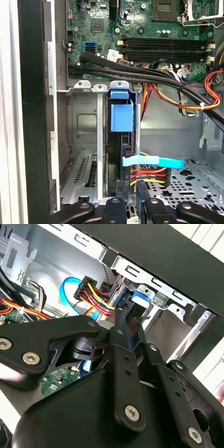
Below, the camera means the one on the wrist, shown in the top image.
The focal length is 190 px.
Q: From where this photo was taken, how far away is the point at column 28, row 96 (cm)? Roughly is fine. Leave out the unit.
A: 15
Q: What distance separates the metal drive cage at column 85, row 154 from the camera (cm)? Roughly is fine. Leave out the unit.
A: 33
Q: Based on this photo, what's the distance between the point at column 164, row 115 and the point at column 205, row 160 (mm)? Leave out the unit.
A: 113
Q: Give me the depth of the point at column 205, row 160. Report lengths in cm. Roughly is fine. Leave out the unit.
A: 33
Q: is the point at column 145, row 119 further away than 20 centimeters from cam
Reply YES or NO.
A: YES
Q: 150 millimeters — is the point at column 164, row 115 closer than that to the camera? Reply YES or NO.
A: NO
